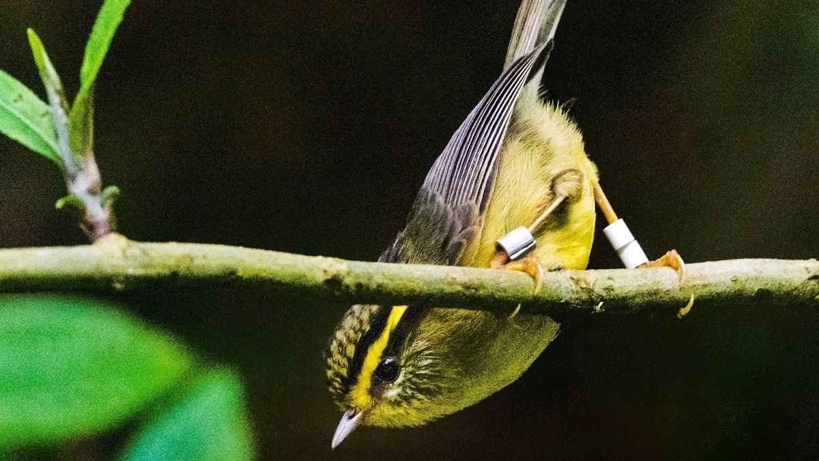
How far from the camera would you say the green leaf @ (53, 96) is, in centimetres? 13.0 cm or so.
